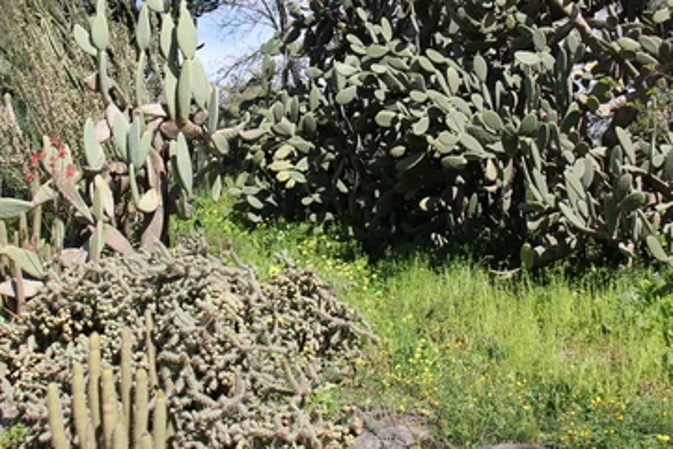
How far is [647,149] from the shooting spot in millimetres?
7296

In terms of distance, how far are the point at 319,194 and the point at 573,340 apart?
131 inches

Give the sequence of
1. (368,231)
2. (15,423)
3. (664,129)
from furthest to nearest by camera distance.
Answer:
1. (368,231)
2. (664,129)
3. (15,423)

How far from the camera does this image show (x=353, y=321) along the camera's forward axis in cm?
619

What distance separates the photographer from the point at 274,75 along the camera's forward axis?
1033cm

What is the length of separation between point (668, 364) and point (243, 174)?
4.80 m

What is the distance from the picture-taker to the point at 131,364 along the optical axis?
503 cm

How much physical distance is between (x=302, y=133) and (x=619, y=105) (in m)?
2.63

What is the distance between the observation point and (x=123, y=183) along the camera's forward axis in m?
7.64

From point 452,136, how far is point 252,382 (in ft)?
8.88

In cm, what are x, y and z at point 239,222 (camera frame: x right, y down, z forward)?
(-86, -2, 963)

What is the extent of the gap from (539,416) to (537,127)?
8.21 ft

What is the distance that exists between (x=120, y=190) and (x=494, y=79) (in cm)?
298

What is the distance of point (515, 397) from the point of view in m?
5.35

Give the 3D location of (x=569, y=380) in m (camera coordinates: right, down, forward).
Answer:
(1.17, 0.78, 5.52)

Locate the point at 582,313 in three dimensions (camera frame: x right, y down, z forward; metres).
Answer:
(1.48, 0.54, 6.59)

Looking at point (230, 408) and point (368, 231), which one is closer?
point (230, 408)

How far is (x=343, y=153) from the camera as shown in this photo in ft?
29.8

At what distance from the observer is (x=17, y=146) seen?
1146 centimetres

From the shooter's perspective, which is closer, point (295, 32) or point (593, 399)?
point (593, 399)

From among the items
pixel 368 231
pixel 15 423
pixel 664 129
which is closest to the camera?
pixel 15 423

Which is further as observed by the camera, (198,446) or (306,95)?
(306,95)

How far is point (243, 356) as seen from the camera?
5391 millimetres
